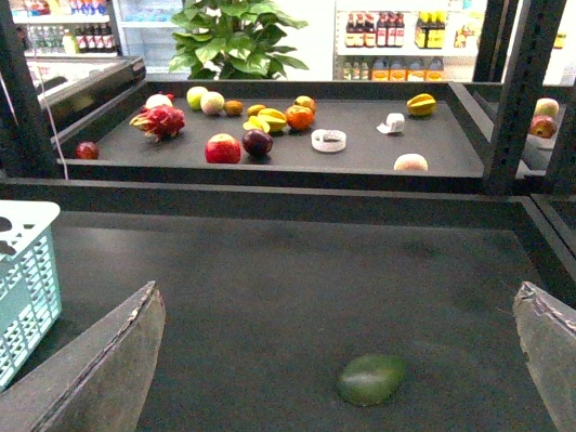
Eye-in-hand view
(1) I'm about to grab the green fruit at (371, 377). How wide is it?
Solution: ~84mm.
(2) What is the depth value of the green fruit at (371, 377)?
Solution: ~534mm.
